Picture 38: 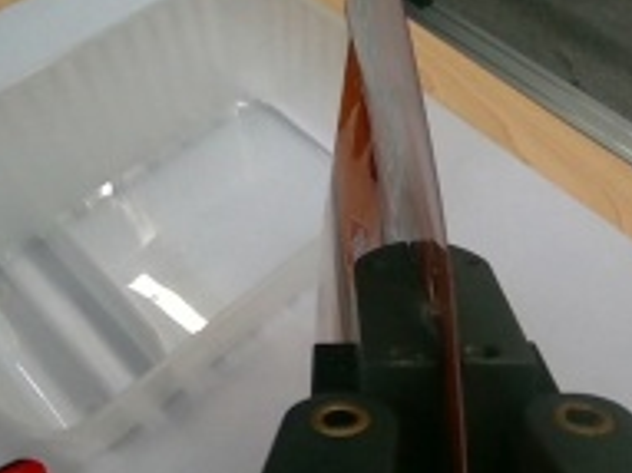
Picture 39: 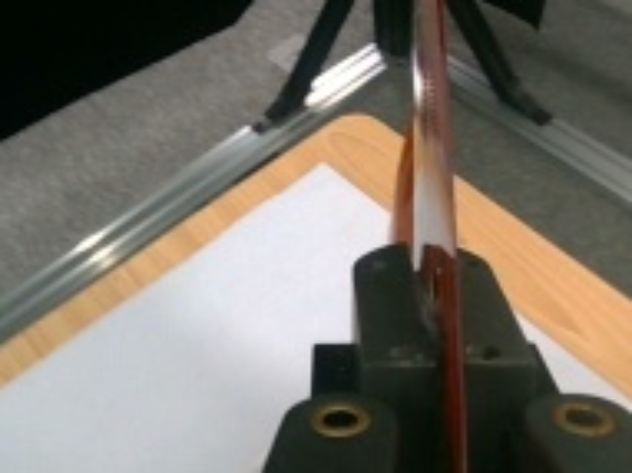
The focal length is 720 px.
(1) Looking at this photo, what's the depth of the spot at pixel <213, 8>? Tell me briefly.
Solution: Looks like 58.7 inches.
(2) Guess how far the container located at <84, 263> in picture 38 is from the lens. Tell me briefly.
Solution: Maybe 15.5 inches.
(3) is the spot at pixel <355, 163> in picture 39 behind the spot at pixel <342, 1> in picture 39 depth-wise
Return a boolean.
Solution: false
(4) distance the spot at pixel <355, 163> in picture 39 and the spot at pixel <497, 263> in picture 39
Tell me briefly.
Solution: Around 5.1 inches.
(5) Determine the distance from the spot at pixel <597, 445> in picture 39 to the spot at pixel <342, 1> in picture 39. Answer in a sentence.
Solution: The distance is about 54.9 inches.
